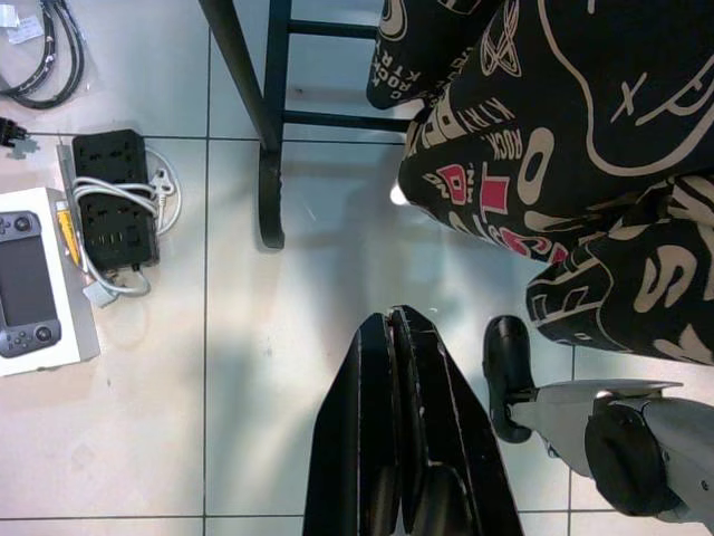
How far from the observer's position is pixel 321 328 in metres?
0.700

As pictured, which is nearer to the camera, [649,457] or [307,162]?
[649,457]

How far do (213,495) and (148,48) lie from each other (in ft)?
2.231

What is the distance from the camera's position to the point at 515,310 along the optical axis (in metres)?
0.713

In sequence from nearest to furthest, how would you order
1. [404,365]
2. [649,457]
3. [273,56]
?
1. [404,365]
2. [649,457]
3. [273,56]

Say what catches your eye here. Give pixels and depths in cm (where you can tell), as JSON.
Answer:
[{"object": "boxed handheld console", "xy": [34, 279], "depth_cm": 61.7}, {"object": "power strip", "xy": [112, 194], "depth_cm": 62.0}, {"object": "patterned garment", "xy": [580, 145]}]

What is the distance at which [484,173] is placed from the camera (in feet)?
1.078

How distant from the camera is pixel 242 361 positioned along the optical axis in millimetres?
694

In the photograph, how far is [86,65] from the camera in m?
0.659

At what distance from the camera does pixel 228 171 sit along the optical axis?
68.0 cm

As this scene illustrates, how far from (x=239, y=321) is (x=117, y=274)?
0.185 m

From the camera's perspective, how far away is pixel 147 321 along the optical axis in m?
0.680

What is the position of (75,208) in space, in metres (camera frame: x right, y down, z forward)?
(-0.395, -0.080, 0.628)

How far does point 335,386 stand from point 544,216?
23.0 centimetres

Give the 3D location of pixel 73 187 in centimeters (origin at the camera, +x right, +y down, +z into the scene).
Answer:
(-39.3, -10.8, 62.0)

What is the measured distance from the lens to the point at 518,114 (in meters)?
0.257

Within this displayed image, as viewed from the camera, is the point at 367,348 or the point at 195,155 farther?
the point at 195,155

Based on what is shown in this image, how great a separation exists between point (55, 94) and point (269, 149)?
373 mm
